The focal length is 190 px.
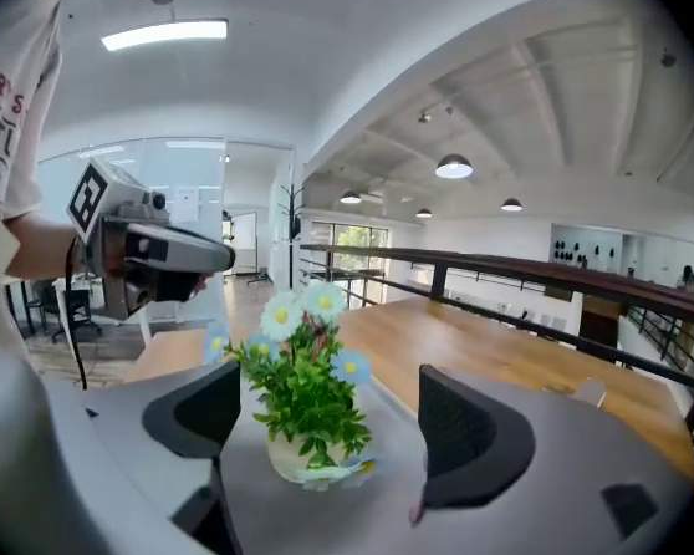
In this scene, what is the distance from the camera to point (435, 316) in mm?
639

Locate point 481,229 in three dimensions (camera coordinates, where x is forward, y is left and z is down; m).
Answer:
(5.640, -4.582, -1.607)

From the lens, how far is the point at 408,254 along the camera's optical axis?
1.072m

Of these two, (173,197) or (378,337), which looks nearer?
(378,337)

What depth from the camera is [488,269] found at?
2.278ft

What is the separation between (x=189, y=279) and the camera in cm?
15.9

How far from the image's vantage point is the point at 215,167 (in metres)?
1.803

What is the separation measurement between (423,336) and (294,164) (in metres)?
2.619

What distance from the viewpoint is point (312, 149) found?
7.049ft

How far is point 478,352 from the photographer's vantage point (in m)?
0.400

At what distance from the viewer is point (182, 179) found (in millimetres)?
1624

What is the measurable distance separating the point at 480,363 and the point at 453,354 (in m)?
0.067

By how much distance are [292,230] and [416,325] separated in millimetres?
1994

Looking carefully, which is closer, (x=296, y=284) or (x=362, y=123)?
(x=362, y=123)

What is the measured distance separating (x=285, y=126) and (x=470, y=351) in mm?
3024

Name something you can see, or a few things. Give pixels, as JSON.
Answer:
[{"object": "pot", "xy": [305, 452]}]

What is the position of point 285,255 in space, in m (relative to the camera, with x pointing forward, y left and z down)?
(2.465, 0.834, -0.299)

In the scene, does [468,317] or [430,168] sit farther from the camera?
[430,168]
